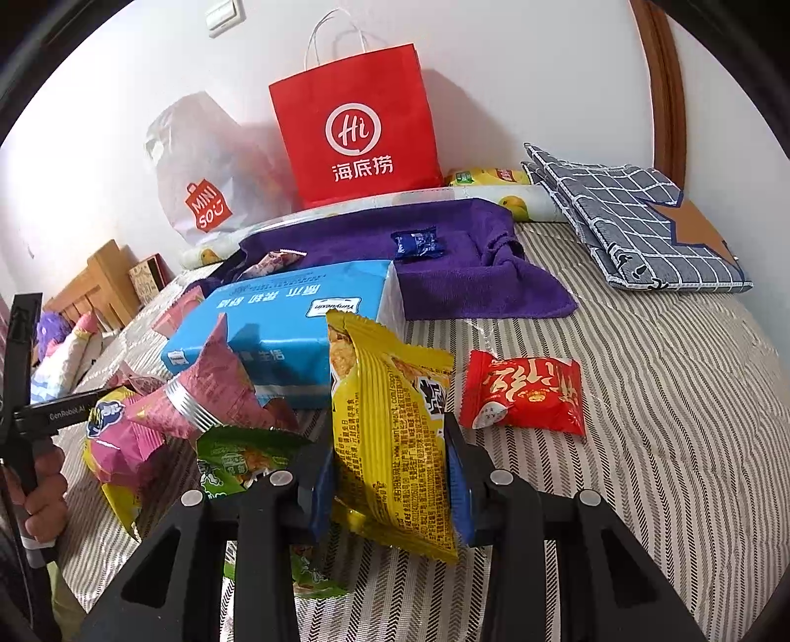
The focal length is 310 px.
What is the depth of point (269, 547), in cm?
5.1
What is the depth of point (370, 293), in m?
0.163
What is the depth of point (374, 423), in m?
0.089
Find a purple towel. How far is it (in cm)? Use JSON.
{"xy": [469, 277], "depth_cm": 20.7}
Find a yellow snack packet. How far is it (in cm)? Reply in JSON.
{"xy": [390, 445], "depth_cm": 8.7}
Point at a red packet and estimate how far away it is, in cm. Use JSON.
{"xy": [524, 398], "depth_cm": 13.5}
